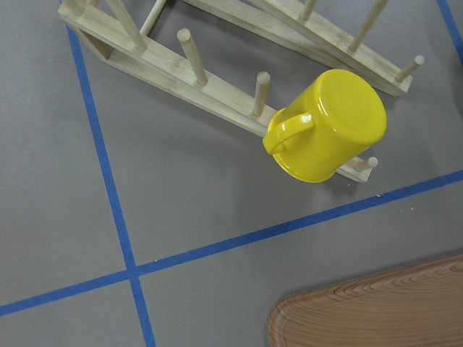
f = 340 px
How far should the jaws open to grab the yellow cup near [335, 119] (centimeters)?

I'd say 6.2 cm.

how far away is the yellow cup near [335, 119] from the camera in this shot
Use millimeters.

About 240 mm from the camera.

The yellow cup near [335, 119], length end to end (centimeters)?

Maybe 9.4 cm.

